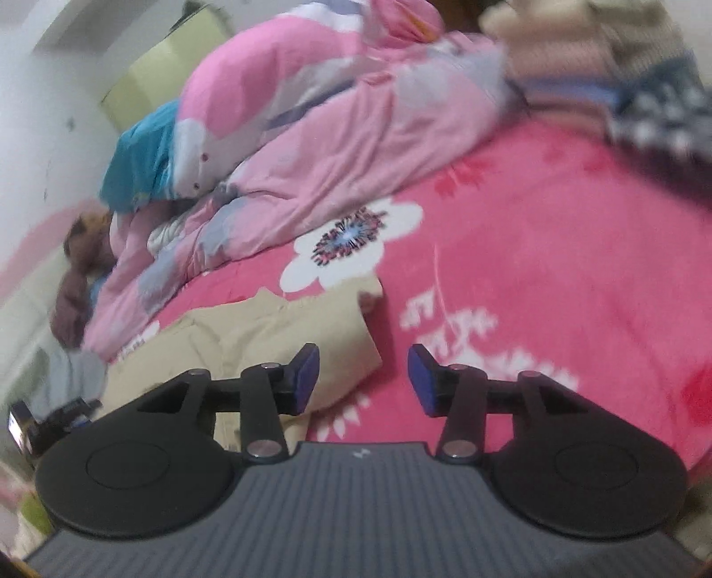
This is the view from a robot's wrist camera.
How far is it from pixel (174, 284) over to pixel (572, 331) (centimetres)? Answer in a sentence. A straight line from pixel (174, 284) to pixel (572, 331) would be 85.8 centimetres long.
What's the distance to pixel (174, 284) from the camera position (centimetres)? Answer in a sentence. The range from the camera to pixel (174, 284) is 77.1 centimetres.
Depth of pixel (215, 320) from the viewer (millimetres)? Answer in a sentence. The camera sees pixel (215, 320) at a depth of 502 millimetres.
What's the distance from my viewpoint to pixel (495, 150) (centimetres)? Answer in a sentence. Looking through the camera, pixel (495, 150) is about 48.6 centimetres away.
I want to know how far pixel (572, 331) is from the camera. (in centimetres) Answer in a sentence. In camera coordinates, pixel (572, 331) has a depth of 20.6 centimetres.
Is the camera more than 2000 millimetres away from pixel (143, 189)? nope
